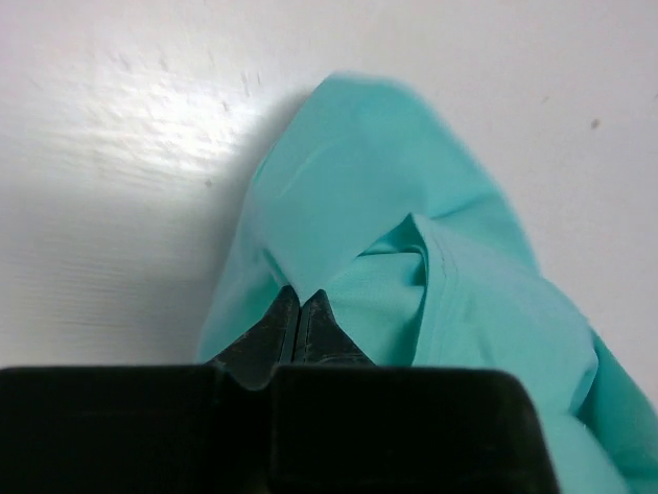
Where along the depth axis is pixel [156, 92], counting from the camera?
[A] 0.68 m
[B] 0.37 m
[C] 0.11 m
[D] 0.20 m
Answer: [D] 0.20 m
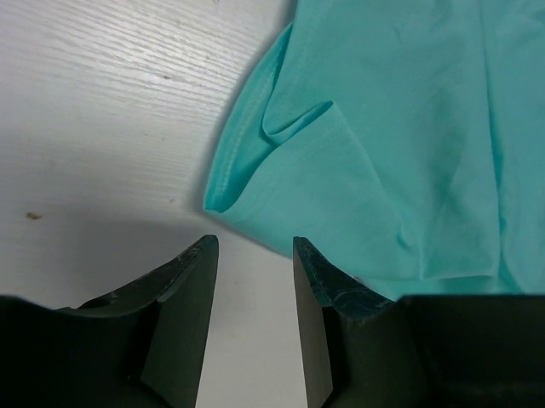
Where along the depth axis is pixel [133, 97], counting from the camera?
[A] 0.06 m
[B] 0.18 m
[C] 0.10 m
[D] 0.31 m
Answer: [B] 0.18 m
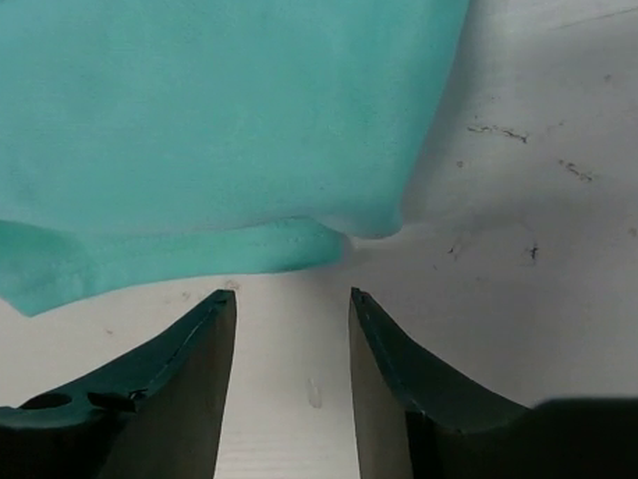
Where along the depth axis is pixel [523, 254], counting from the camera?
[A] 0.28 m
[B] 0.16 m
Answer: [B] 0.16 m
